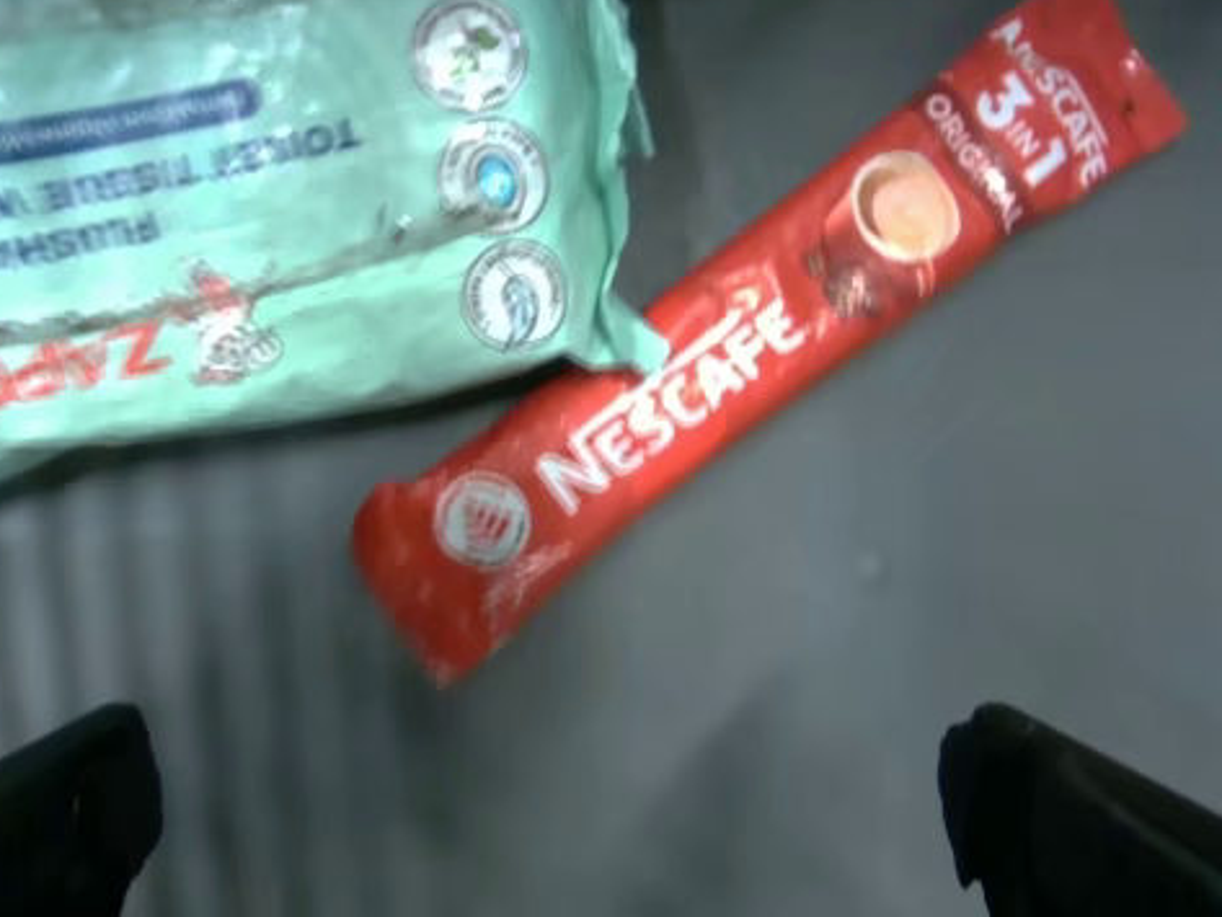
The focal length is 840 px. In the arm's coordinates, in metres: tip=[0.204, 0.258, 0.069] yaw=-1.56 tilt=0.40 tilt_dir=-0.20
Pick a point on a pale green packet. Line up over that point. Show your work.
Pale green packet: pixel (138, 210)
Where the gripper would land: (532, 629)
Gap right in the picture ≈ -0.052 m
Gap up in the picture ≈ 0.064 m
Picture right, in the arm's axes = (cos(yaw), sin(yaw)) = (cos(-1.56), sin(-1.56)) = (0.011, -1.000)
Picture up, in the arm's axes = (-sin(yaw), cos(yaw)) = (1.000, 0.011)
Move = gap right · picture right + gap up · picture up = -0.052 · (0.011, -1.000) + 0.064 · (1.000, 0.011) = (0.063, 0.053) m
Target = tip + move = (0.204, 0.258) + (0.063, 0.053) = (0.267, 0.311) m
Length of the move = √(0.063² + 0.053²) = 0.082 m
Lined up before moving (within 0.02 m)? 0.082 ≥ 0.02, so no
